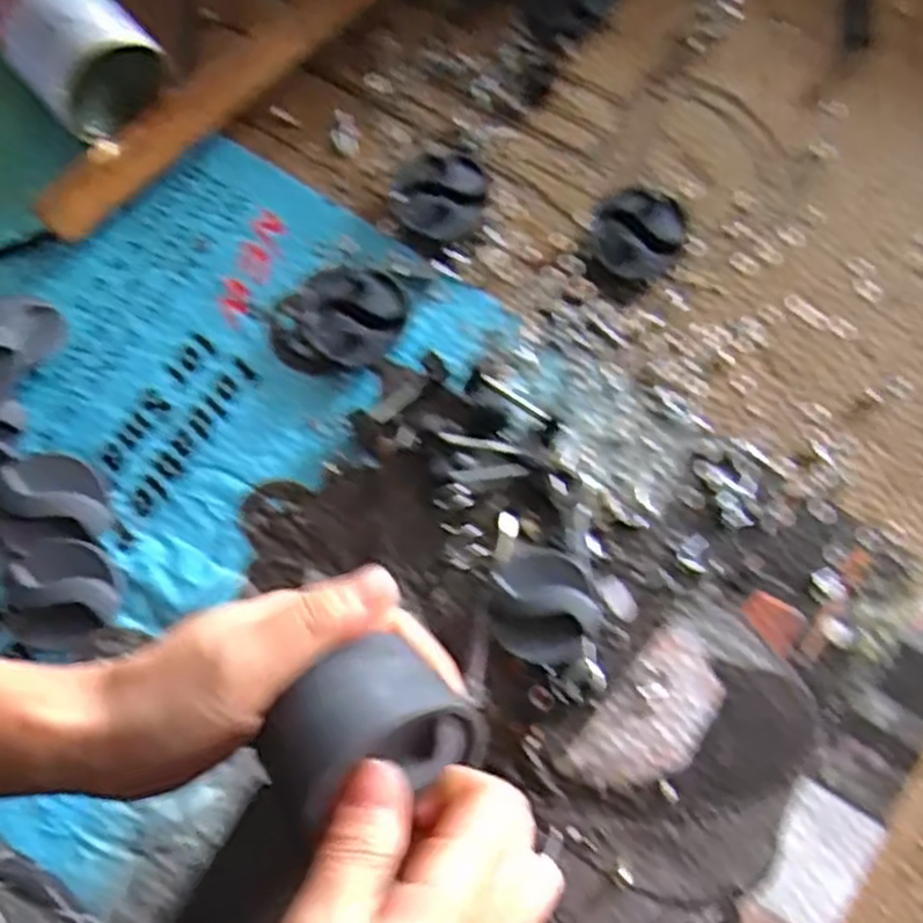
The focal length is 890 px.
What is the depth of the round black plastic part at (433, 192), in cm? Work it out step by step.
Endpoints: (440, 148), (440, 250)
True size ≈ 5.8 cm
Size in pixels = 250 - 148 = 102 px
Depth = focal length * true size / size in pixels = 890 * 5.8 / 102 = 50.6 cm
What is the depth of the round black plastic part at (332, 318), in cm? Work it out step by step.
Endpoints: (271, 317), (409, 317)
True size ≈ 7.6 cm
Size in pixels = 409 - 271 = 138 px
Depth = focal length * true size / size in pixels = 890 * 7.6 / 138 = 49.0 cm
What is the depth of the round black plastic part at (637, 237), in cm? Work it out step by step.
Endpoints: (634, 186), (635, 288)
True size ≈ 5.8 cm
Size in pixels = sqrt((635 - 634)^2 + (288 - 186)^2) = 102 px
Depth = focal length * true size / size in pixels = 890 * 5.8 / 102 = 50.6 cm
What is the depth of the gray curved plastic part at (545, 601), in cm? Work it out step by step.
Endpoints: (544, 547), (544, 670)
True size ≈ 6.3 cm
Size in pixels = 670 - 547 = 123 px
Depth = focal length * true size / size in pixels = 890 * 6.3 / 123 = 45.6 cm
